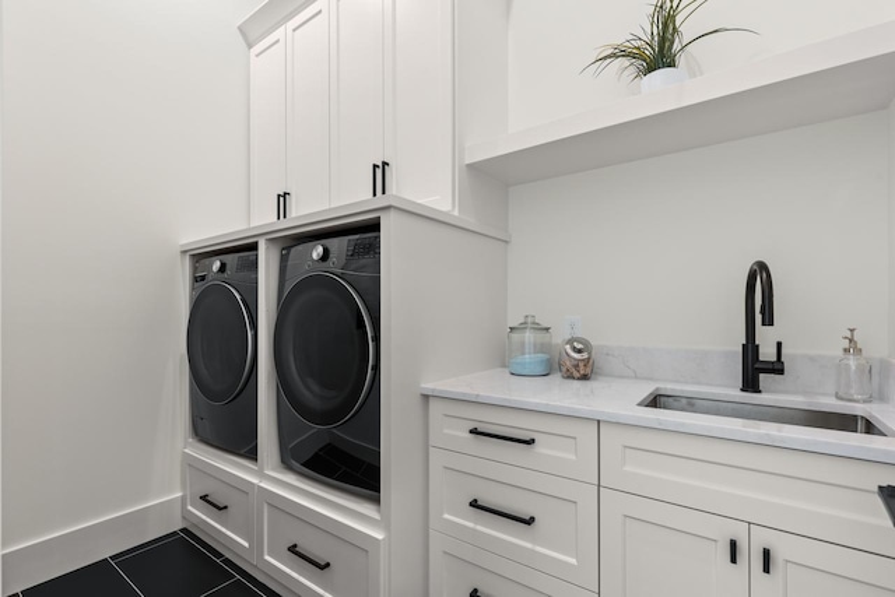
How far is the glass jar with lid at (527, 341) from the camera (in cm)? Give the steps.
Edge pixels: (529, 314), (529, 376)
Real span ≈ 25.1 cm
Span in pixels = 376 - 314 = 62 px
Focal length ≈ 440 px
Distance = focal length · real span / span in pixels = 440 · 25.1 / 62 = 178.1 cm
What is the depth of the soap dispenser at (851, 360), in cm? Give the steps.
Edge pixels: (854, 327), (854, 402)
Real span ≈ 21.5 cm
Span in pixels = 402 - 327 = 75 px
Distance = focal length · real span / span in pixels = 440 · 21.5 / 75 = 126.1 cm
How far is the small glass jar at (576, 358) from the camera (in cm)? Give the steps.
Edge pixels: (576, 336), (576, 379)
Real span ≈ 16.3 cm
Span in pixels = 379 - 336 = 43 px
Distance = focal length · real span / span in pixels = 440 · 16.3 / 43 = 166.8 cm
